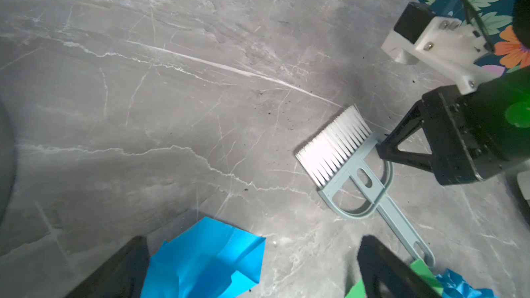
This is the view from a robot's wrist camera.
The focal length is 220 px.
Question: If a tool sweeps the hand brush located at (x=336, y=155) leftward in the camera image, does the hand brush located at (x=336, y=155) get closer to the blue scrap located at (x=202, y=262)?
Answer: yes

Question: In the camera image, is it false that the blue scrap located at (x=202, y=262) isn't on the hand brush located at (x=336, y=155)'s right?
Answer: no

